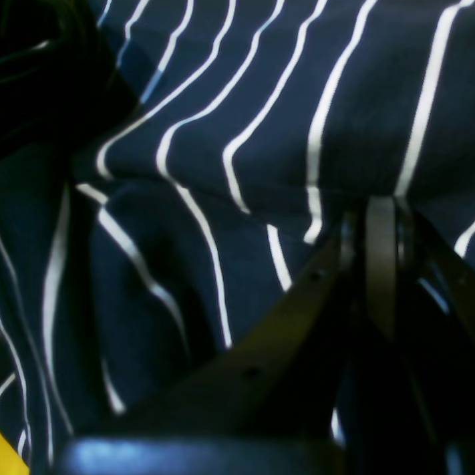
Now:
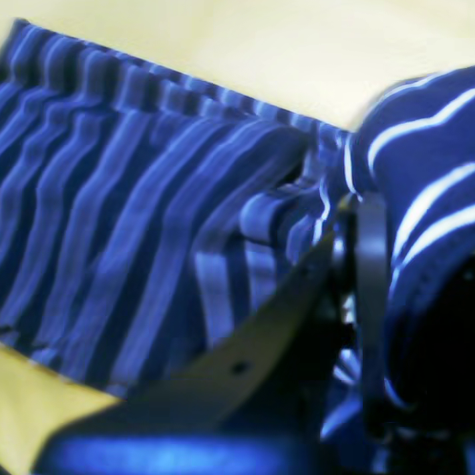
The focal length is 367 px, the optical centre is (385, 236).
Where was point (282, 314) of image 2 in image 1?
on the gripper
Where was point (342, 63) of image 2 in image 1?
out of view
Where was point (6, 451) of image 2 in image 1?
out of view
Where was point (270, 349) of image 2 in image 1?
on the gripper
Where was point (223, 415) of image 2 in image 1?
on the gripper
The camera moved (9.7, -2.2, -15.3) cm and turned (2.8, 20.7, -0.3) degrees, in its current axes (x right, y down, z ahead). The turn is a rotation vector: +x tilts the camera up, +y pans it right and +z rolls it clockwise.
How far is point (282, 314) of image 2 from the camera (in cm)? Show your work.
Same point in image 1: it moves with the camera, so can't triangulate
Depth by eye: about 7.0 cm
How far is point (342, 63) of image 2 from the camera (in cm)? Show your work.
Same point in image 1: out of view, so can't triangulate
Depth by eye: about 26.5 cm
